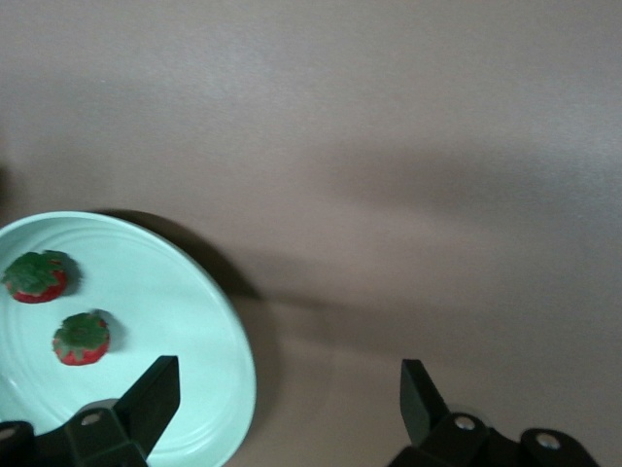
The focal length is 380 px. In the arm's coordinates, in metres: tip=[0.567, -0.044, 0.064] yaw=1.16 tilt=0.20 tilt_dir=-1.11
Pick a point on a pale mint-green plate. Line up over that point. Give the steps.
Pale mint-green plate: pixel (167, 308)
Going straight down, the gripper lands at: (311, 312)
Error right in the picture ≈ -0.093 m
Error up in the picture ≈ 0.001 m
Picture right, in the arm's axes = (cos(yaw), sin(yaw)) = (cos(1.16), sin(1.16)) = (0.399, 0.917)
Picture up, in the arm's axes = (-sin(yaw), cos(yaw)) = (-0.917, 0.399)
Move = error right · picture right + error up · picture up = -0.093 · (0.399, 0.917) + 0.001 · (-0.917, 0.399) = (-0.038, -0.085) m
Goal = tip + move = (0.567, -0.044) + (-0.038, -0.085) = (0.529, -0.129) m
Distance to move = √((-0.038)² + (-0.085)²) = 0.093 m
Lined up before the move (within 0.02 m)? 0.093 ≥ 0.02, so no
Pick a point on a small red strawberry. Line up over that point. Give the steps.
Small red strawberry: pixel (81, 342)
Going straight down, the gripper lands at: (311, 312)
Error right in the picture ≈ -0.138 m
Error up in the picture ≈ -0.012 m
Picture right, in the arm's axes = (cos(yaw), sin(yaw)) = (cos(1.16), sin(1.16)) = (0.399, 0.917)
Picture up, in the arm's axes = (-sin(yaw), cos(yaw)) = (-0.917, 0.399)
Move = error right · picture right + error up · picture up = -0.138 · (0.399, 0.917) + (-0.012) · (-0.917, 0.399) = (-0.044, -0.131) m
Goal = tip + move = (0.567, -0.044) + (-0.044, -0.131) = (0.523, -0.175) m
Distance to move = √((-0.044)² + (-0.131)²) = 0.138 m
Lined up before the move (within 0.02 m)? 0.138 ≥ 0.02, so no
